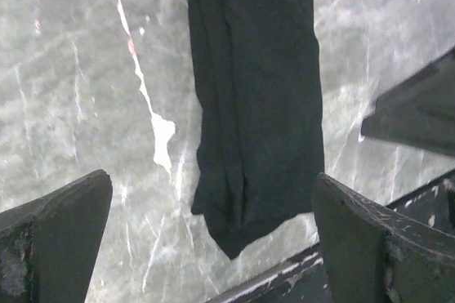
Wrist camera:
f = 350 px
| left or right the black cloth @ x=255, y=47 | right |
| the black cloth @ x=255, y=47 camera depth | 23 cm |
